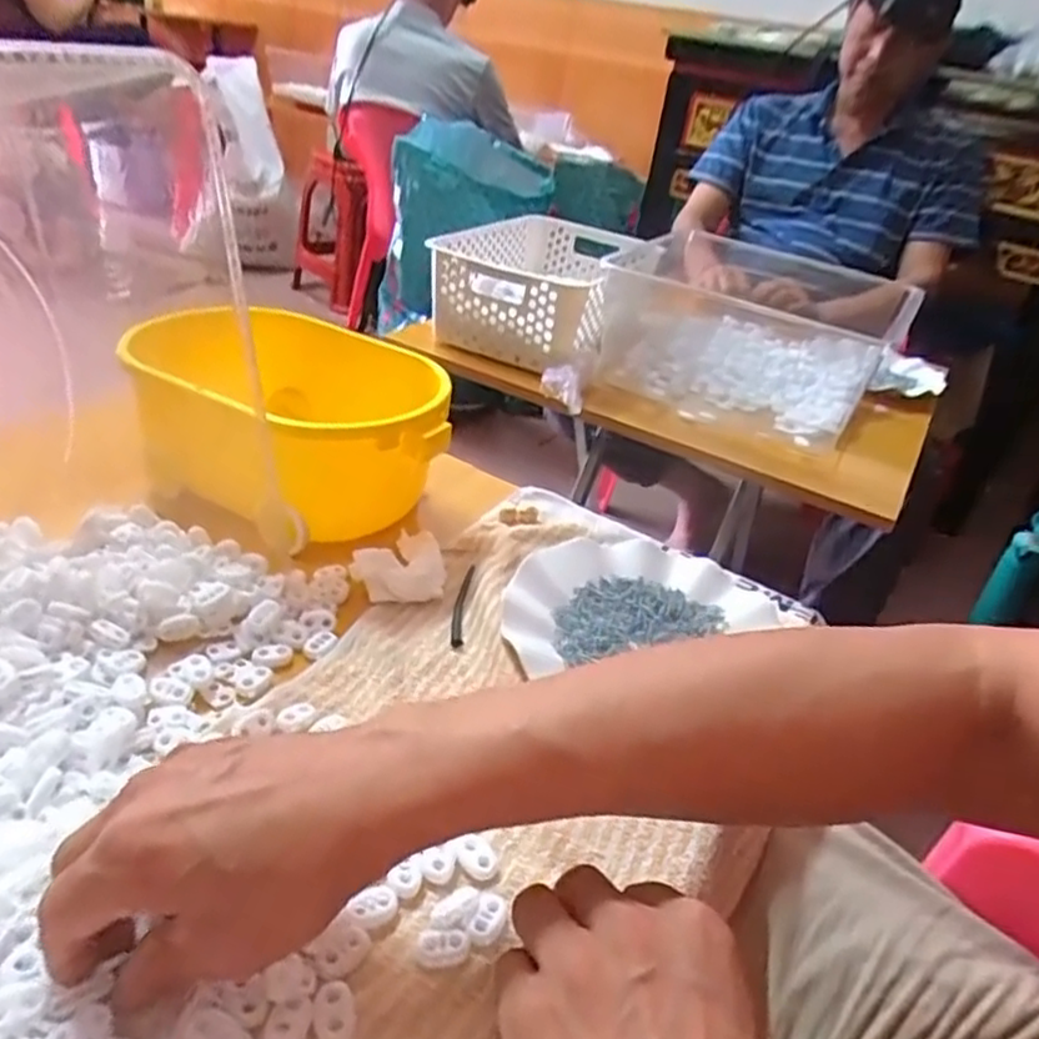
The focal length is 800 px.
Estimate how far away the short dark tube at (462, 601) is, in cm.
52.5
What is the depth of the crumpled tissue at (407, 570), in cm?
53.5
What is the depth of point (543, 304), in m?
0.970
